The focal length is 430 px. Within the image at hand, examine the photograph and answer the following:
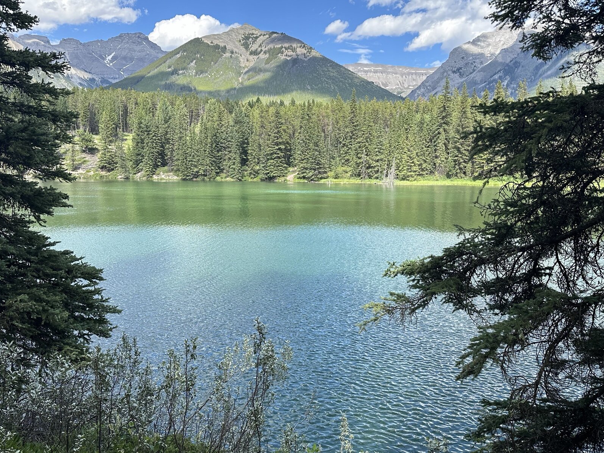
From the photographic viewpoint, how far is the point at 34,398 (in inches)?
275

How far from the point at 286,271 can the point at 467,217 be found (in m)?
30.4

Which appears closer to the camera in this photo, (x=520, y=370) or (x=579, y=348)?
(x=579, y=348)

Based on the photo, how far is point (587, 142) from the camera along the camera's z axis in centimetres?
650

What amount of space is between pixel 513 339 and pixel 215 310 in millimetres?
17005

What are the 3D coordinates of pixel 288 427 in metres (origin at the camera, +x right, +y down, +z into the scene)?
(-0.21, 3.20, 6.84)

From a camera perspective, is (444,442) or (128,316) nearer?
(444,442)

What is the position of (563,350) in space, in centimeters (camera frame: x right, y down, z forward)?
(380, 181, 640)

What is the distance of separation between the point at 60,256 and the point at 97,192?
72.8 metres

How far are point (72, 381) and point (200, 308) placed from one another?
10.5 meters

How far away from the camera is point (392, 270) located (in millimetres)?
8448

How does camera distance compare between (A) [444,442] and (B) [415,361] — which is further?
(B) [415,361]

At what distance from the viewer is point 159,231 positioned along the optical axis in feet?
133

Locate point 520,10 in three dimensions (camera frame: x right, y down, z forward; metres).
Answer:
(3.54, -3.50, 7.09)

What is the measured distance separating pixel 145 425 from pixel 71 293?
532 cm

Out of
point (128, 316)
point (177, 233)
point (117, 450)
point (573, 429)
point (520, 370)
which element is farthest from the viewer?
point (177, 233)

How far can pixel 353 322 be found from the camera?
766 inches

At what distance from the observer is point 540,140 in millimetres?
5739

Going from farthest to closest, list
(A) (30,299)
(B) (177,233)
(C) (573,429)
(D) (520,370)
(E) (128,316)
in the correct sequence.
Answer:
(B) (177,233) → (E) (128,316) → (D) (520,370) → (A) (30,299) → (C) (573,429)

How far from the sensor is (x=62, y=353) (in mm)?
9270

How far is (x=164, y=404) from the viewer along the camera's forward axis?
8133 mm

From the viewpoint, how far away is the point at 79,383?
8077mm

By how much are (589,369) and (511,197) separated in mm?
2962
